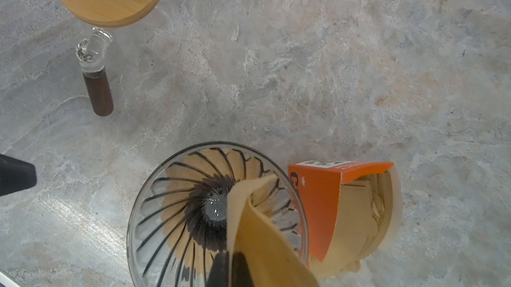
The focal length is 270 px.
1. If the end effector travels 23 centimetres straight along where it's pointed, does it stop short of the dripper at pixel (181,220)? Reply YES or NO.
NO.
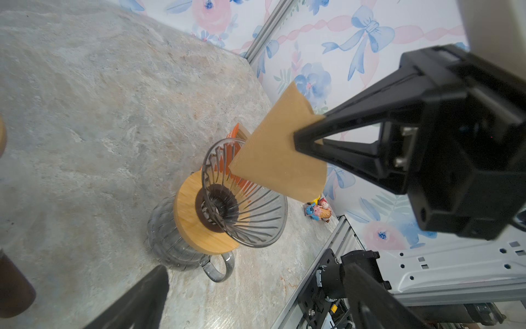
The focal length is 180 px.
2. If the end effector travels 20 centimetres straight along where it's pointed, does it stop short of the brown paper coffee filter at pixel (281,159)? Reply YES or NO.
NO.
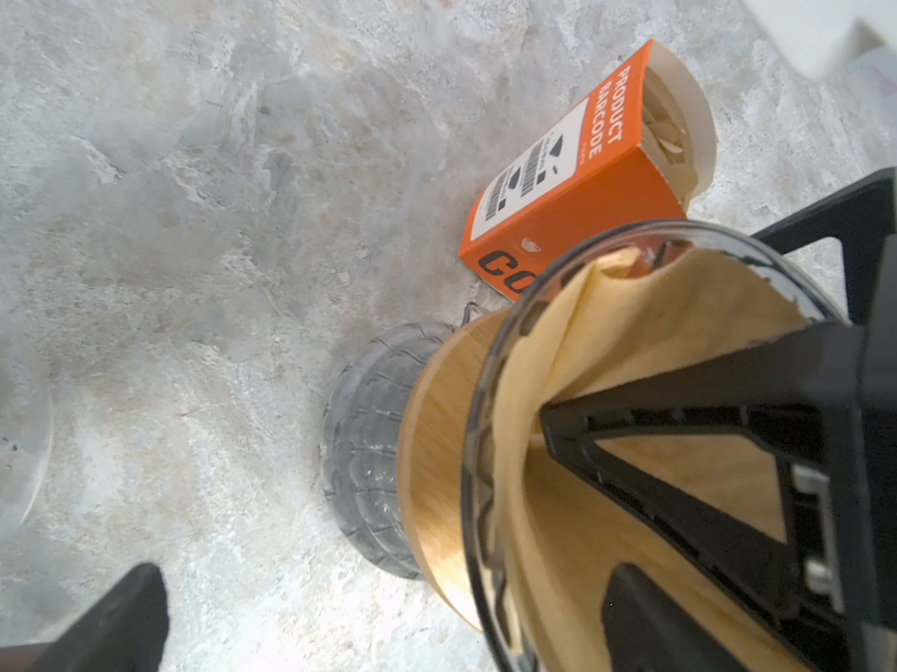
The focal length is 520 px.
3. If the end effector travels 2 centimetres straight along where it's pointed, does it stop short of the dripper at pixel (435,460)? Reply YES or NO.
YES.
